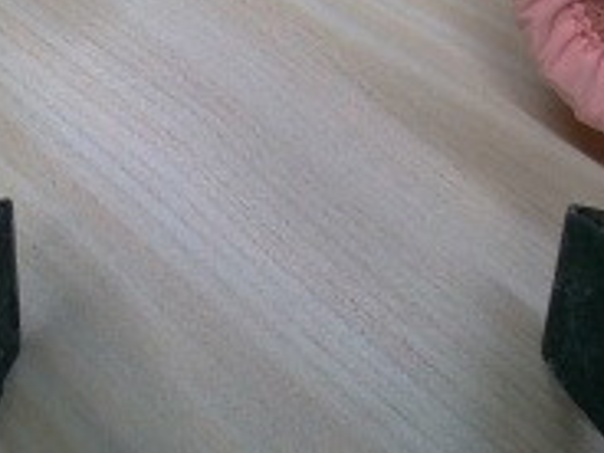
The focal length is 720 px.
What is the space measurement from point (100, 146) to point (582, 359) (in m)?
0.077

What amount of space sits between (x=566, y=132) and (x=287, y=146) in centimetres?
4.8

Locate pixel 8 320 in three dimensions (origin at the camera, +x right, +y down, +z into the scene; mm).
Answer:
(-37, 12, 86)

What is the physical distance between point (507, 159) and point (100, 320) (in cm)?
7.1

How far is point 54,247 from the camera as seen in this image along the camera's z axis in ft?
0.352

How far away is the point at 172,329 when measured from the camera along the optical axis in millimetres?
104

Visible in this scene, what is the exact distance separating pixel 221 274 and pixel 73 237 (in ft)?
0.078

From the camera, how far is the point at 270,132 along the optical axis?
12.1 centimetres

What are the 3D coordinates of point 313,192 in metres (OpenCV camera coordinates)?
(0.001, -0.006, 0.117)

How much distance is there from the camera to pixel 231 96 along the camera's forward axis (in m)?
0.124

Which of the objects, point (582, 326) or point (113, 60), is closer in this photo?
point (582, 326)

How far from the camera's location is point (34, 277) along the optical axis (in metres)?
0.105

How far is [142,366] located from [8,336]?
0.78 inches

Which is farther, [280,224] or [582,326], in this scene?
[280,224]

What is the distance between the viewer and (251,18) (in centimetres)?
13.2

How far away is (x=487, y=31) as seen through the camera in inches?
5.37

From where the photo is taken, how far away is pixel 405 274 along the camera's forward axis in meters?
0.112

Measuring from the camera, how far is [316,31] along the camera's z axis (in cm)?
13.2

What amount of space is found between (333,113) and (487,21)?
3.7 cm

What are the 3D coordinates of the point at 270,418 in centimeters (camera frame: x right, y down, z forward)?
(-0.5, 2.6, 10.0)
